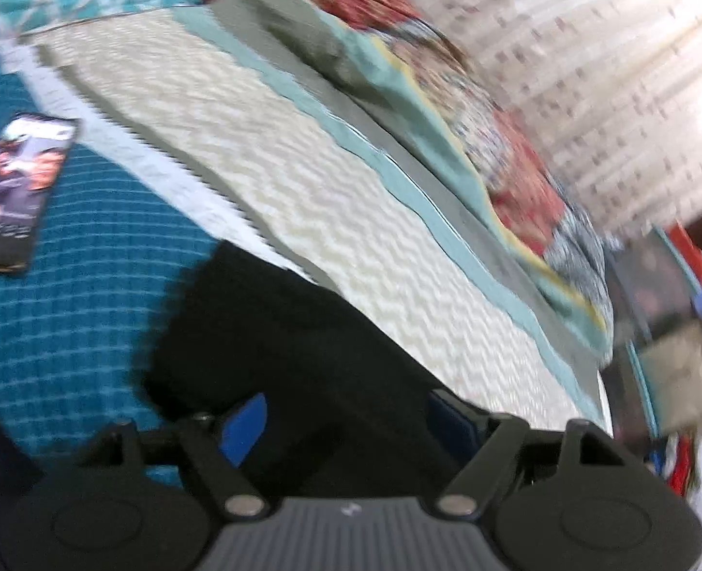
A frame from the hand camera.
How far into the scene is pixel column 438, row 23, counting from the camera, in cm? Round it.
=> 100
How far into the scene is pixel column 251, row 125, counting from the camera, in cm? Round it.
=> 36
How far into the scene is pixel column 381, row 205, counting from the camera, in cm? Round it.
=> 48
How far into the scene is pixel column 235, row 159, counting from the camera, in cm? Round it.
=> 31
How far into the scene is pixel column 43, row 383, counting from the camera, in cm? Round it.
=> 13
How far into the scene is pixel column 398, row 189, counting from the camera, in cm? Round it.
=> 55
